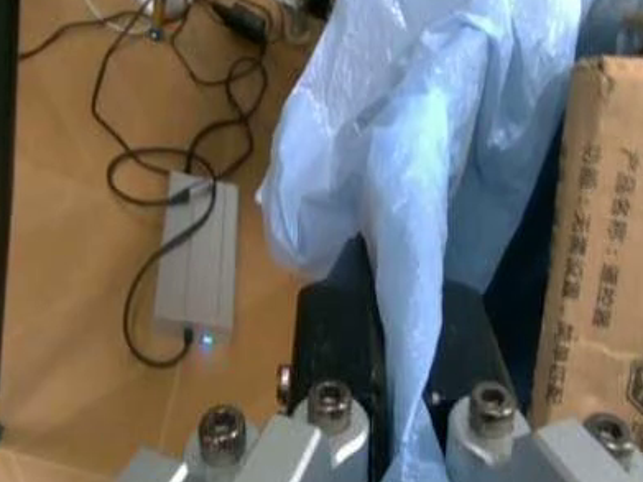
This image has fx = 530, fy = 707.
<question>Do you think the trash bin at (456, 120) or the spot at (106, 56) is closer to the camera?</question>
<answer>The trash bin at (456, 120)</answer>
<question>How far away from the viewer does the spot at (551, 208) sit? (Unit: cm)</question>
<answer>13.8 cm</answer>
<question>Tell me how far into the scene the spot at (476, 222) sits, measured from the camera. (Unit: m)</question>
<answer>0.141 m</answer>
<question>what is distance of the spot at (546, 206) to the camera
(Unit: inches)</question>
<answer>5.4 in</answer>
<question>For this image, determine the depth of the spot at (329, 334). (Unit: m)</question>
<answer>0.107 m</answer>
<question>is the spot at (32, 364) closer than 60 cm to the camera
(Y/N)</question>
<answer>N</answer>
